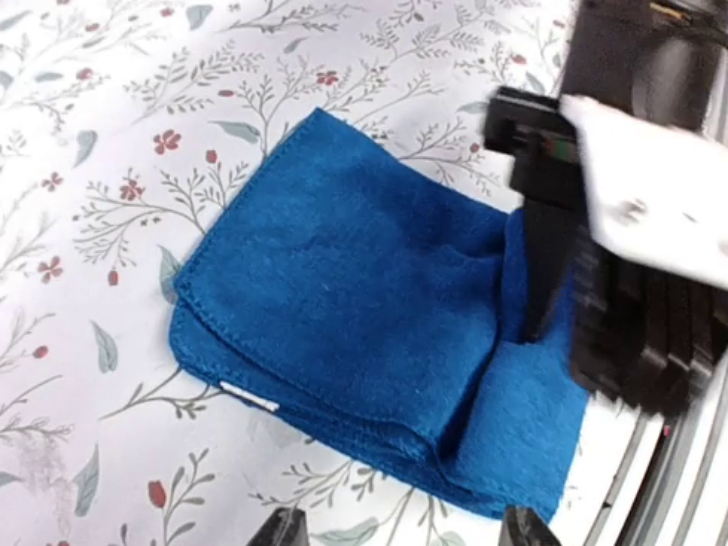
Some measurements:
From where this photo was taken, how far away is pixel x=678, y=81? Give it in mm. A rough figure will do. Leave out the unit. Answer: 130
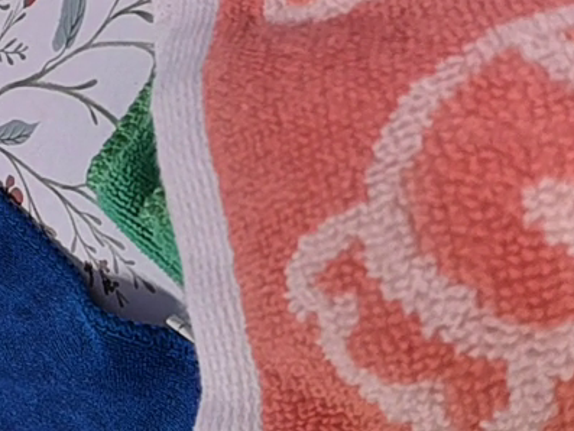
From where this photo was taken, how far away is pixel x=151, y=382? Give it in mm. A rough figure will do. Leave out the unit. Answer: 124
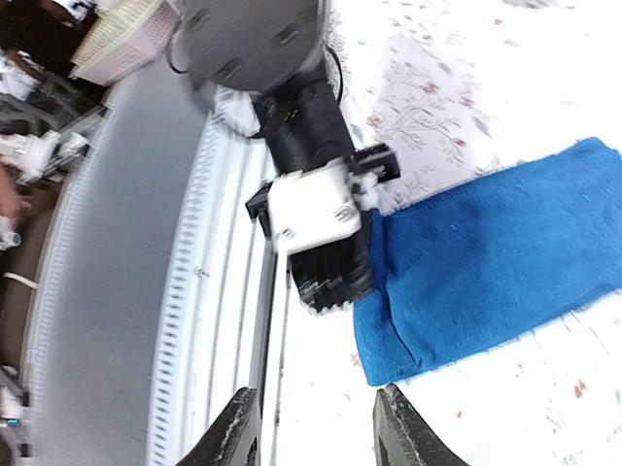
From where this photo was taken, how far away is pixel x=82, y=140? Give it in mm. A rough figure will do. Leave out the unit. Answer: 644
